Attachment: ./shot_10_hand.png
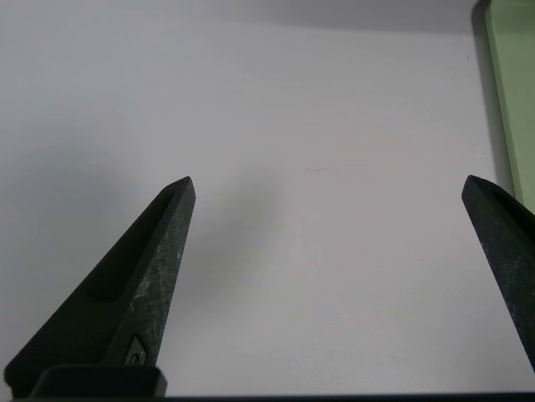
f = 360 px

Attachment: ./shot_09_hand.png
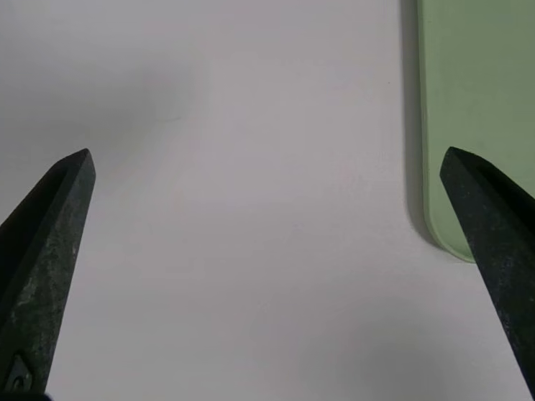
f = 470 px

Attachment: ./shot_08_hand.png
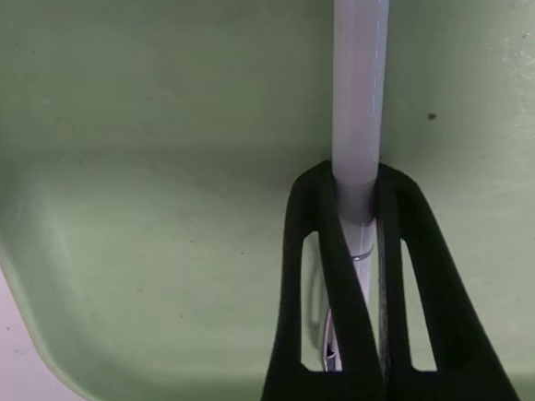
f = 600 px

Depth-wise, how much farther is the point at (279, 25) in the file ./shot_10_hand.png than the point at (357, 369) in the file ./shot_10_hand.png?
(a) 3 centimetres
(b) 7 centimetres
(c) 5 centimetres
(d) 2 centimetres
(b) 7 centimetres
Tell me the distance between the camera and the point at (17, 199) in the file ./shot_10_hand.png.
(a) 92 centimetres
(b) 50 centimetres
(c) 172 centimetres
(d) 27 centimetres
(d) 27 centimetres
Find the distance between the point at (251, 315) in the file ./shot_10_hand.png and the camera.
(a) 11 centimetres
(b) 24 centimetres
(b) 24 centimetres
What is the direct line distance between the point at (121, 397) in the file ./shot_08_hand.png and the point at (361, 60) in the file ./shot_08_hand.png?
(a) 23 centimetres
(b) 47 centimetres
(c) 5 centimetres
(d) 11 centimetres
(d) 11 centimetres
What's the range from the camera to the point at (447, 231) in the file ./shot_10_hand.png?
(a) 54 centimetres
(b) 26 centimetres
(b) 26 centimetres
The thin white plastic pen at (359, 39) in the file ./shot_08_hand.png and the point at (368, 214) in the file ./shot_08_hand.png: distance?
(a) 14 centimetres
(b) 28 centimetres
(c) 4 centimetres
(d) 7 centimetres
(c) 4 centimetres
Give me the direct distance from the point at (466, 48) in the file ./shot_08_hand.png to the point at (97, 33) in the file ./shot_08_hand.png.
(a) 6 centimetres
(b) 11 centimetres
(a) 6 centimetres
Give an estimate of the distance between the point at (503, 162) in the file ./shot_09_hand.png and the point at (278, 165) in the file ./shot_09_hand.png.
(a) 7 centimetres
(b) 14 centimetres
(b) 14 centimetres
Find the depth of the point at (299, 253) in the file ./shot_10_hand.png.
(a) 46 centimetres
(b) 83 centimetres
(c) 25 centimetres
(c) 25 centimetres
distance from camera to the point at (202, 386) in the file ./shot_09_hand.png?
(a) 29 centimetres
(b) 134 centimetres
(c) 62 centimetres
(a) 29 centimetres
